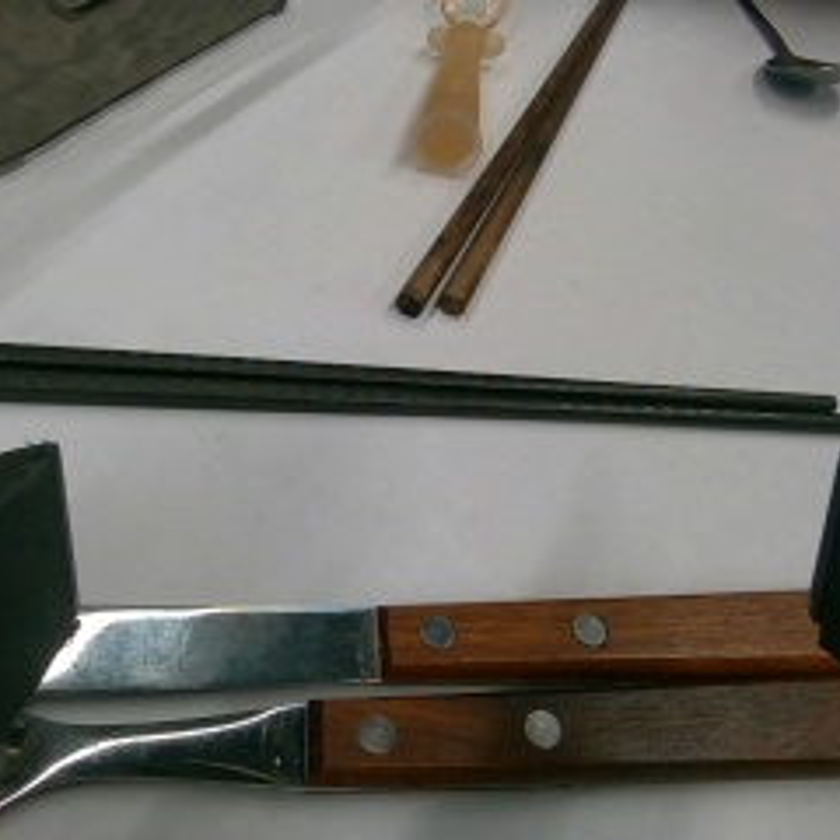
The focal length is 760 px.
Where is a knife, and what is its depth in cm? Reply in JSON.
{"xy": [736, 635], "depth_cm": 13.4}
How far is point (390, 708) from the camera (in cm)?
11.9
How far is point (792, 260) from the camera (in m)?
0.225
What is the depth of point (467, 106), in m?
0.238
